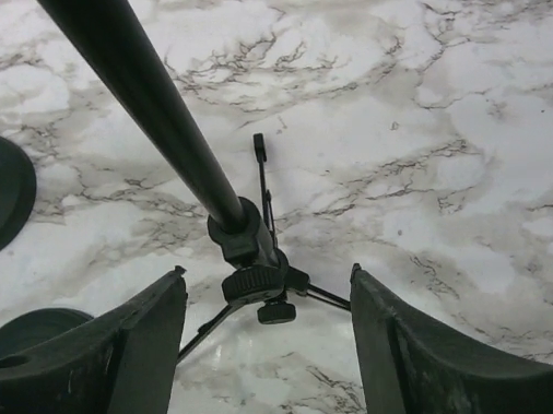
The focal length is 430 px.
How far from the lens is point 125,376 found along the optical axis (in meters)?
0.091

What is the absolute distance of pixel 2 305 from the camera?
319mm

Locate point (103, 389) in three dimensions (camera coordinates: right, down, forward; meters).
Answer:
(-0.033, 0.035, 0.081)

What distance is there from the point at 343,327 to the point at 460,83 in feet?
0.687

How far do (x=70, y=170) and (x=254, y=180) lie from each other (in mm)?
151

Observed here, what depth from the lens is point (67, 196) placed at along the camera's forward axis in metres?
0.342

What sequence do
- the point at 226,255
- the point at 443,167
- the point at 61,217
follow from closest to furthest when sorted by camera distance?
1. the point at 226,255
2. the point at 443,167
3. the point at 61,217

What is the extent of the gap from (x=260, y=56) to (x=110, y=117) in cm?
13.5

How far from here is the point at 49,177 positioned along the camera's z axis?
34.9 centimetres

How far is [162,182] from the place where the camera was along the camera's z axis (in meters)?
0.337

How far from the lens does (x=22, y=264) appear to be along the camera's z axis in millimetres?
327

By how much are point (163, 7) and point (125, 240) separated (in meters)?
0.217

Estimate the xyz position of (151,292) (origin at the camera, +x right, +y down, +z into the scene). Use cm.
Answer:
(-3.6, 2.5, 12.5)

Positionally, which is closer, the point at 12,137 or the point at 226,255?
the point at 226,255

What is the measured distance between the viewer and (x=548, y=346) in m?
0.268

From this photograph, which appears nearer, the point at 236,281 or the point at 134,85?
the point at 134,85

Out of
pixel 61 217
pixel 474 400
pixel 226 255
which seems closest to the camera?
pixel 474 400

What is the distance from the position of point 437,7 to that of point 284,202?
213 millimetres

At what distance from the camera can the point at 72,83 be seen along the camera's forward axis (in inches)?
14.86

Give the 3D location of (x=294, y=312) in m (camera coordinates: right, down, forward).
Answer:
(0.010, 0.059, 0.236)

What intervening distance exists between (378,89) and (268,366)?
0.742 feet

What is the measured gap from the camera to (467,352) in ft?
0.252

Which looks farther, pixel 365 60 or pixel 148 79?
pixel 365 60
